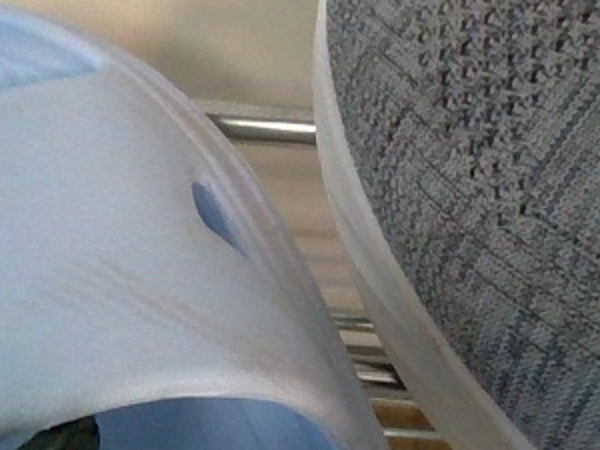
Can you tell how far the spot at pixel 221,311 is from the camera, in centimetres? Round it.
11
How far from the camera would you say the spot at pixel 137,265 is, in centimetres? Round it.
11
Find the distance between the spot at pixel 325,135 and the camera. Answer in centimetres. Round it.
16
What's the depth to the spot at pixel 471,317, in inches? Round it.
5
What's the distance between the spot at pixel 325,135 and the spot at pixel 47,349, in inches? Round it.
3
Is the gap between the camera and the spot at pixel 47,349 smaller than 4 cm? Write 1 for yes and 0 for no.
0
